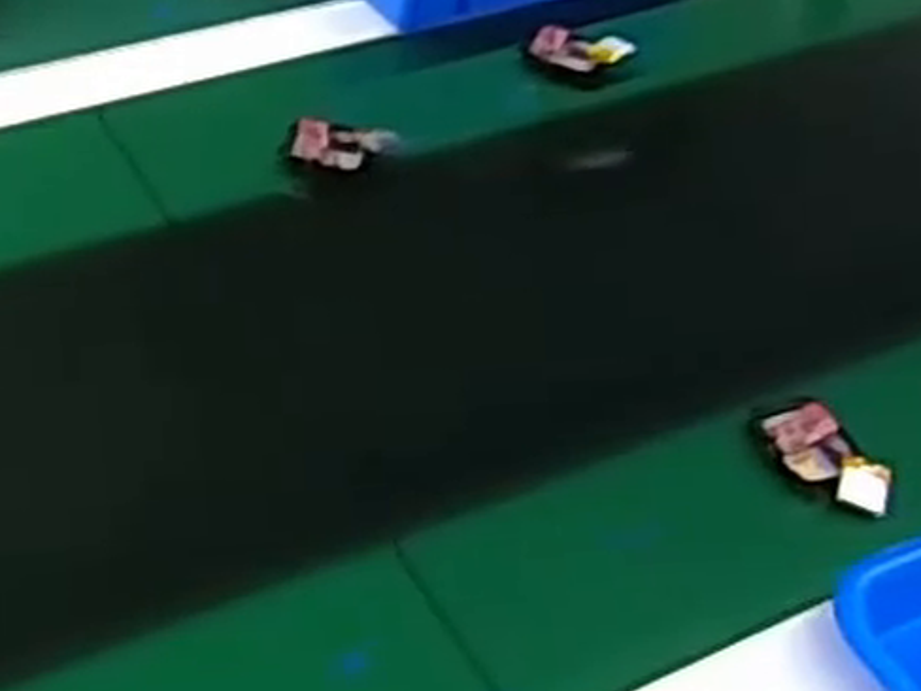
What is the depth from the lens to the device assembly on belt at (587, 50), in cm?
87.0
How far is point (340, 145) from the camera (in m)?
0.777
